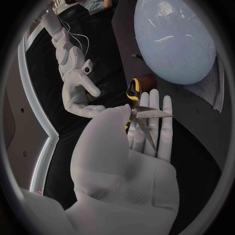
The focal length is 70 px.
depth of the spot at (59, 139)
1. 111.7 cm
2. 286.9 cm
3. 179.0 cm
1.
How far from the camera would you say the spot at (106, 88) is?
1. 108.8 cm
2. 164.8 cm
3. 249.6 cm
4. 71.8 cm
1.
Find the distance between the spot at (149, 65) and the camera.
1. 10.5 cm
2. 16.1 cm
1.
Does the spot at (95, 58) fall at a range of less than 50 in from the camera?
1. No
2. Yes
2.
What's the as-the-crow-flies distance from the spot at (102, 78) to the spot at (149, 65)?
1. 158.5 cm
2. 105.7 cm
2.
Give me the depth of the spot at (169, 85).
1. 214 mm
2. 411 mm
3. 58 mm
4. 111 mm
1.
